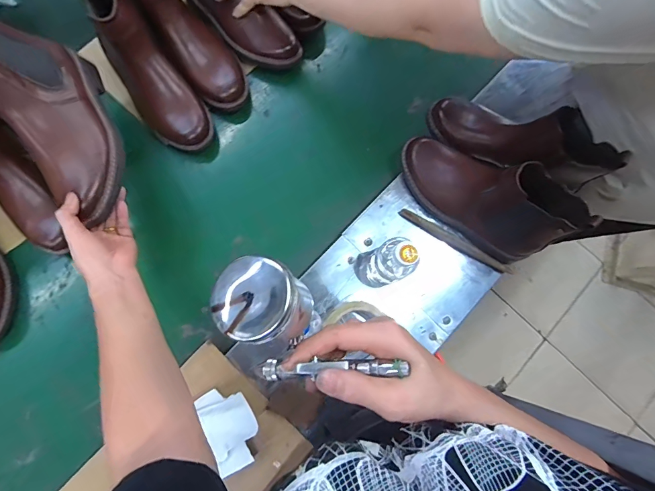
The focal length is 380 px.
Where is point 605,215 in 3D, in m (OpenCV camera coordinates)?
(0.485, -0.052, 0.676)

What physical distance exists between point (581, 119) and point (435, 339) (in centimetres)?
45.2

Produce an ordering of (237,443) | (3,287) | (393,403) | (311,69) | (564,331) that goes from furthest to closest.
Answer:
1. (564,331)
2. (311,69)
3. (3,287)
4. (237,443)
5. (393,403)

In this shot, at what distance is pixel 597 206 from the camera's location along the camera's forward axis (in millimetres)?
673

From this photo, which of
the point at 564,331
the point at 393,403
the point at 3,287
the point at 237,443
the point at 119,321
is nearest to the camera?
the point at 393,403

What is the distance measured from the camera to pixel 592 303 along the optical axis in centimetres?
135.6

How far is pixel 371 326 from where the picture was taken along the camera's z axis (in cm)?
29.6

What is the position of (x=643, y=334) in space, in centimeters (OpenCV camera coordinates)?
(110.0, 31.0, 135.0)

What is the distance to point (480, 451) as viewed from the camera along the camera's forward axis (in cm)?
26.2

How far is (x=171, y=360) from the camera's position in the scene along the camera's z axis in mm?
429

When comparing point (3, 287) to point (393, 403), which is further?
point (3, 287)

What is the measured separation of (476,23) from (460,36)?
0.112ft

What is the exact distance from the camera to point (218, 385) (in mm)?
567

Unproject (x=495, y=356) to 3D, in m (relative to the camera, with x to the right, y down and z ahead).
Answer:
(0.631, 0.418, 1.450)

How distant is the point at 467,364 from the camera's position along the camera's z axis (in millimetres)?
1491

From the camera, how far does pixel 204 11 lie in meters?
0.668

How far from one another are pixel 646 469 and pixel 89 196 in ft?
2.045

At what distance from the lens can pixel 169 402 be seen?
39.0cm

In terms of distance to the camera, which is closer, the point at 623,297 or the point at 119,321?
the point at 119,321

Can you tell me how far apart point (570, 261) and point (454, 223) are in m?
1.015

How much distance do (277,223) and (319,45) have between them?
1.115ft

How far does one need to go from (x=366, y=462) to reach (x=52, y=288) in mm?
566

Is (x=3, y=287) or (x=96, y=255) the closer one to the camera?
(x=96, y=255)
